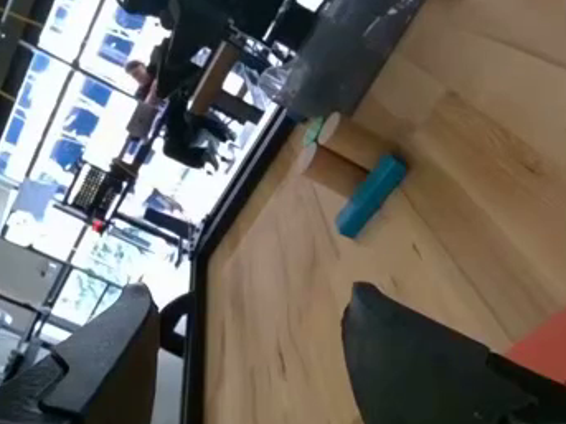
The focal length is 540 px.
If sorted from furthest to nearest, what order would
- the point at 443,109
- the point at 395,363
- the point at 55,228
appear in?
the point at 55,228 → the point at 443,109 → the point at 395,363

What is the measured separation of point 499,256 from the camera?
0.289 meters

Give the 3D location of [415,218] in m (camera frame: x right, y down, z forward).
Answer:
(0.084, 0.004, 0.367)

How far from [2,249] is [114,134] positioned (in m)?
1.239

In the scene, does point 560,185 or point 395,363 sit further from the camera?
point 560,185

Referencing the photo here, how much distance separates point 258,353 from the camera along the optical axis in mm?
476

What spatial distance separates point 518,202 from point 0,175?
4.597 m

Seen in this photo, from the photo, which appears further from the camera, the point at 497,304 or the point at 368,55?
the point at 368,55

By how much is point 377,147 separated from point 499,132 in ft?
0.399

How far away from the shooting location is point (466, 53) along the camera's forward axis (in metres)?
0.403

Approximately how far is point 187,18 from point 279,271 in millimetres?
276

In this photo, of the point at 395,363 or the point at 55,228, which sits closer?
the point at 395,363

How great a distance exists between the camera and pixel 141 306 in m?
0.092

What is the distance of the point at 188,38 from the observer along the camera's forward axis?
0.559 metres

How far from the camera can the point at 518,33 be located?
1.169 feet

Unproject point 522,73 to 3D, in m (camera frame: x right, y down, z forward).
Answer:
(0.138, -0.081, 0.338)

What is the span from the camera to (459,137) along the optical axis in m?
0.364

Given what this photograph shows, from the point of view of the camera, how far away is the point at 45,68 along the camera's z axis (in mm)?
3912

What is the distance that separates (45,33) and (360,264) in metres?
4.131

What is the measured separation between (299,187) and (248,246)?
10.3 cm

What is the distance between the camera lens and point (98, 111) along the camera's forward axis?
3980mm

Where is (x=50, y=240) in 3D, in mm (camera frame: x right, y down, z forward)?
(-1798, 216, 3911)

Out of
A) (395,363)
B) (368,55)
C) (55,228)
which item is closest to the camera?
(395,363)
